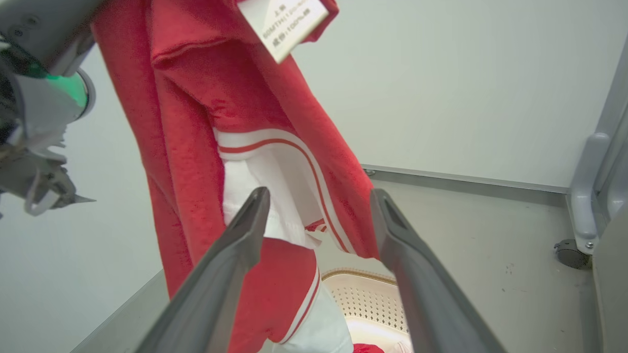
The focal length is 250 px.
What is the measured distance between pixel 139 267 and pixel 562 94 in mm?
1179

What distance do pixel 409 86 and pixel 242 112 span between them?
71.3 cm

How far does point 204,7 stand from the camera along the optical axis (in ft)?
0.36

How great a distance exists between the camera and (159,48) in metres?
0.11

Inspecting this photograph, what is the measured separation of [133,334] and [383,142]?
38.24 inches

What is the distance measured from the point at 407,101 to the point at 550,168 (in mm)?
420

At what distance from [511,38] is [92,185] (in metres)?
1.03

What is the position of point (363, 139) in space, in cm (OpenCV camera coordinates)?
(17.9, -13.3, 91.3)

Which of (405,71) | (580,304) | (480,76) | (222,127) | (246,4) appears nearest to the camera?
(246,4)

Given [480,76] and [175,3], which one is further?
[480,76]

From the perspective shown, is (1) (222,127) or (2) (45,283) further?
(2) (45,283)

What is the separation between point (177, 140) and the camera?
0.13 meters

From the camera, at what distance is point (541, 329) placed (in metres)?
0.47

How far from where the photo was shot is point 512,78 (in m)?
0.60

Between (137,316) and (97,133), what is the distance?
529mm

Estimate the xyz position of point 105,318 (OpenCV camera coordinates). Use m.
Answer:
(-0.578, 0.392, 0.632)

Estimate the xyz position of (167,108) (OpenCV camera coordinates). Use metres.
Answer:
(-0.071, -0.033, 0.122)

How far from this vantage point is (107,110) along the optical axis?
23.28 inches

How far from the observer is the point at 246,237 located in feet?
0.27

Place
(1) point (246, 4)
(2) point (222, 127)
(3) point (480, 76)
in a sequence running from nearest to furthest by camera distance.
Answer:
(1) point (246, 4) → (2) point (222, 127) → (3) point (480, 76)

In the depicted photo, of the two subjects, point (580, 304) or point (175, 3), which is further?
point (580, 304)

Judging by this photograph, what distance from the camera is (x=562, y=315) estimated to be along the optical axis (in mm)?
476

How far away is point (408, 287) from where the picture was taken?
0.07 m
